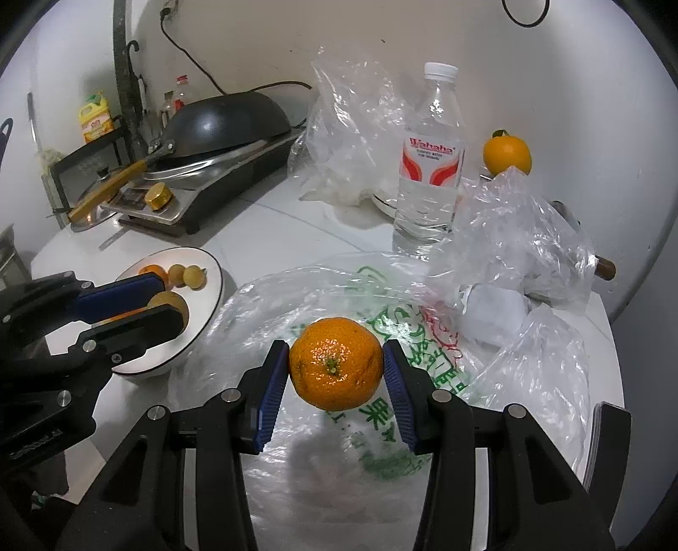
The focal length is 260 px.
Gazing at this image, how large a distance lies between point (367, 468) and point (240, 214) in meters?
0.390

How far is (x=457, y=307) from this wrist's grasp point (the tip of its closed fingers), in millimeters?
99

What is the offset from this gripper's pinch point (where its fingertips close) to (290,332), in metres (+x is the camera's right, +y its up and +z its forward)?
(-0.042, -0.014, 0.100)

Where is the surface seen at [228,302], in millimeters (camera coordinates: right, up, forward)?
(-85, -21, 196)

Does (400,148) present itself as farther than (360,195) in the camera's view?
No

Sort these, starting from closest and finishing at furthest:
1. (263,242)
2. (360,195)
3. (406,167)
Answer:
(406,167), (263,242), (360,195)

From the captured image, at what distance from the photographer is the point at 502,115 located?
370 millimetres

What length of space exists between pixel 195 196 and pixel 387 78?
0.338 meters

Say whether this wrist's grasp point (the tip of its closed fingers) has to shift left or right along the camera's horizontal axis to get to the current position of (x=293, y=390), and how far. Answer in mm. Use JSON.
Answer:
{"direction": "left", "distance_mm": 35}

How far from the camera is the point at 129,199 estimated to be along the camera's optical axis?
337mm

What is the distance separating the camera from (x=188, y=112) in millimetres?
371

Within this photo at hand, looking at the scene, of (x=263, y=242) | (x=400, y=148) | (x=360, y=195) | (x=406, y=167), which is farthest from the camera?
(x=360, y=195)

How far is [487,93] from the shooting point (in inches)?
13.96

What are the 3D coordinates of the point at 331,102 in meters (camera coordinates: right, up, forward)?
(-0.004, 0.195, 0.244)

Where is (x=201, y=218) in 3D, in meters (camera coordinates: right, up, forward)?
(-0.211, 0.092, 0.364)

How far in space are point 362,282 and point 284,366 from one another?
144 millimetres

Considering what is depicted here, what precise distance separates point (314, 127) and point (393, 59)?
304mm

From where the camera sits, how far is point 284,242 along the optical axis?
33.8 cm

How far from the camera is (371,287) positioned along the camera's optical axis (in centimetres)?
23.5

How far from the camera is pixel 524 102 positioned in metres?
0.325

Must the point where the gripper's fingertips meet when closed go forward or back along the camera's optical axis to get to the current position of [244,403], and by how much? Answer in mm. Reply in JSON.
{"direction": "back", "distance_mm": 55}

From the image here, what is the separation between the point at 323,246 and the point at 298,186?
19.4 centimetres

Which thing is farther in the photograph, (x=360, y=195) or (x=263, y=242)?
(x=360, y=195)

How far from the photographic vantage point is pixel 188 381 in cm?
17.6

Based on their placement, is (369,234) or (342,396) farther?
(369,234)

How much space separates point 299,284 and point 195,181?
9.66 inches

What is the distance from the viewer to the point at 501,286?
177 mm
